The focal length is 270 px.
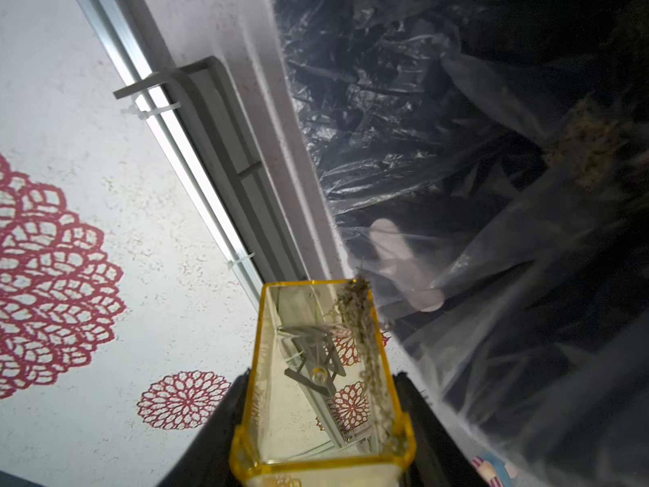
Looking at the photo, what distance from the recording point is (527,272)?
0.437 feet

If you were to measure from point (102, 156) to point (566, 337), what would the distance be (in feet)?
1.389

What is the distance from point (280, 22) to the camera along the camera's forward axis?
16.2cm

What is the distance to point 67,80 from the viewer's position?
0.269 metres

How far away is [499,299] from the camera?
12.9cm

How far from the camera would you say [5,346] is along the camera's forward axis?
0.375 metres

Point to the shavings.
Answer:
[363,333]

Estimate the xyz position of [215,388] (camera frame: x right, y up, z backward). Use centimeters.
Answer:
(-21.7, -27.0, -54.7)

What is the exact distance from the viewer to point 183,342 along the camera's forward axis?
0.469m

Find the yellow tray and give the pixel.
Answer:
(308, 425)

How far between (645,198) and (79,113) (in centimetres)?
44.6

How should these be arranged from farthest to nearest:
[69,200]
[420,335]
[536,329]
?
[69,200]
[420,335]
[536,329]

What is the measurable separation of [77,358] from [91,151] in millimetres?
310

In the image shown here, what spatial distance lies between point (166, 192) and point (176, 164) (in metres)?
0.059

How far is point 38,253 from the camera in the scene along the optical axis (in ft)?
1.092

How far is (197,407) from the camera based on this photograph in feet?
1.822

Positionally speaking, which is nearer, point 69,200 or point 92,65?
point 92,65

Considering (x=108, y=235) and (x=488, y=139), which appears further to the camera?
(x=108, y=235)

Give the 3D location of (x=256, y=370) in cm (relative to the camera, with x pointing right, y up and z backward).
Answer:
(-2.2, -3.8, -8.8)
